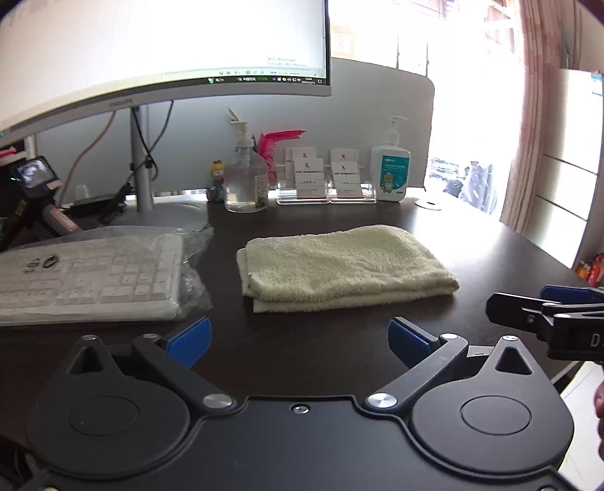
how much deeper in the frame is the spot at (503, 127) than the spot at (349, 433)
(a) 256.0 cm (b) 151.1 cm
(b) 151.1 cm
in the picture how much farther away the spot at (374, 142) is than the spot at (245, 57)
(a) 19.1 cm (b) 37.5 cm (c) 52.5 cm (d) 26.8 cm
(d) 26.8 cm
Estimate how far from the lens the spot at (313, 153) is.
(a) 37.1 cm (b) 137.1 cm (c) 57.3 cm (d) 88.6 cm
(c) 57.3 cm
